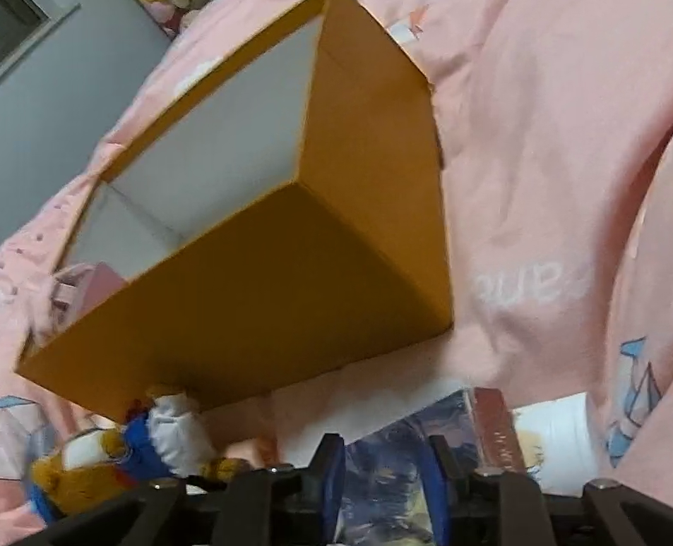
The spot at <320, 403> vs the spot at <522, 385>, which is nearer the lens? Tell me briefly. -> The spot at <522, 385>, it seems.
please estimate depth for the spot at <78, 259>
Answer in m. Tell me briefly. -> The camera is 0.425 meters from the spot at <78, 259>.
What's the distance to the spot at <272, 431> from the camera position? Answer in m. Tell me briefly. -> I'd estimate 0.308 meters.
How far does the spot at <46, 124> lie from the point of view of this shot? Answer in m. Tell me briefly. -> Approximately 1.660 meters.
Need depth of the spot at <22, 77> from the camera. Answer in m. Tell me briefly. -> Estimated at 1.597 meters.
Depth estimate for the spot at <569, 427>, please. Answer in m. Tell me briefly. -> Around 0.178 meters.
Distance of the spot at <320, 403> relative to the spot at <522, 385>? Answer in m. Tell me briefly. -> I get 0.122 meters.
